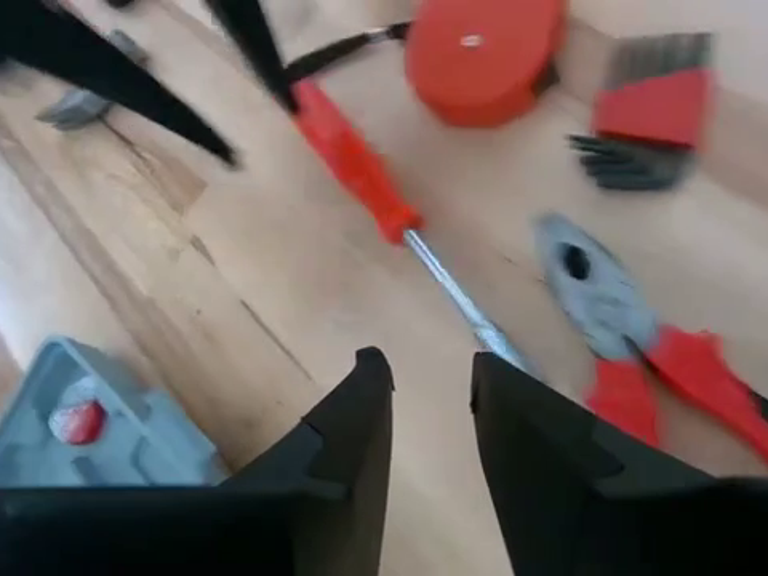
> Keeping the tape measure located at <485, 56> visible while masking the screwdriver located at <360, 160>, from which side of the image should a card slide in: right or left?
Left.
> Going from the top of the image toward the bottom, which do you get to later: the screwdriver located at <360, 160> or the tape measure located at <485, 56>?
The screwdriver.
> In standard pixel coordinates, does the pliers located at <647, 343> have a smaller x-coordinate than the screwdriver located at <360, 160>?
No.
> If a waterline drawn on the image rose steadily from its bottom edge, which of the pliers located at <647, 343> or the screwdriver located at <360, 160> would it reach first?
The pliers.
> Which way should a virtual pan shift the view, left or right, so that the pliers located at <647, 343> drifts toward the centre?
Right.
